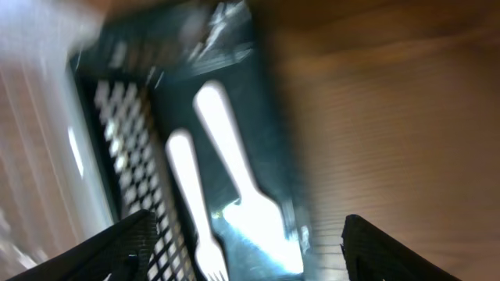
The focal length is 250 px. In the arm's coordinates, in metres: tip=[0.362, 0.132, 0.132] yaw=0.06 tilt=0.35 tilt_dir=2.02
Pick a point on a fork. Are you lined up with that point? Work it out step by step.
Fork: at (180, 147)
Going straight down, the gripper lands at: (269, 161)
Gap right in the picture ≈ -0.087 m
Gap up in the picture ≈ 0.011 m
Picture right, in the arm's axes = (cos(yaw), sin(yaw)) = (cos(0.06), sin(0.06)) = (0.998, 0.060)
Picture up, in the arm's axes = (-sin(yaw), cos(yaw)) = (-0.060, 0.998)
Move = gap right * picture right + gap up * picture up = -0.087 * (0.998, 0.060) + 0.011 * (-0.060, 0.998) = (-0.087, 0.006) m
Target = tip + move = (0.362, 0.132) + (-0.087, 0.006) = (0.275, 0.138) m
Length of the move = sqrt((-0.087)^2 + 0.006^2) = 0.087 m
Lined up (within 0.02 m)? 0.087 >= 0.02, so no
